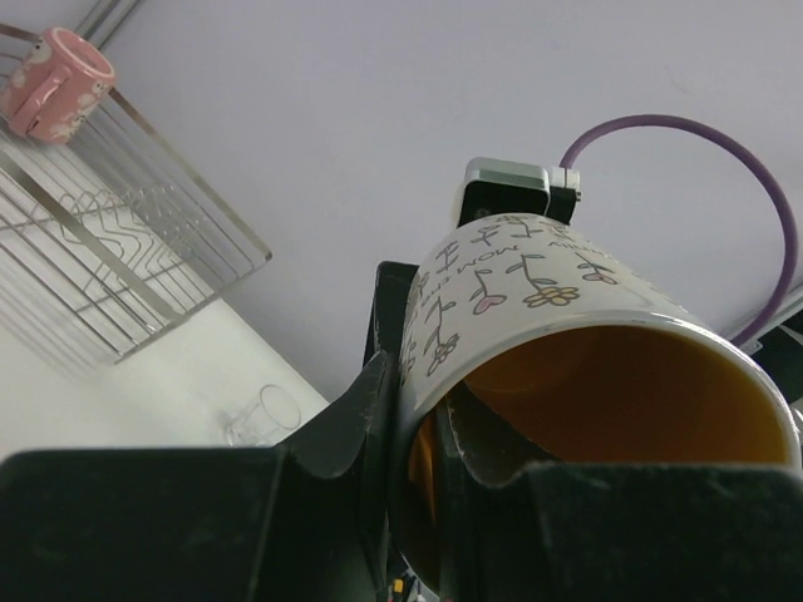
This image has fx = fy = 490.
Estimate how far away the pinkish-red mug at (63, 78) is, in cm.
62.3
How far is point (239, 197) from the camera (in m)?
0.78
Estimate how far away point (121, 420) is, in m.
0.48
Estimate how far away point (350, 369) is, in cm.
86.9
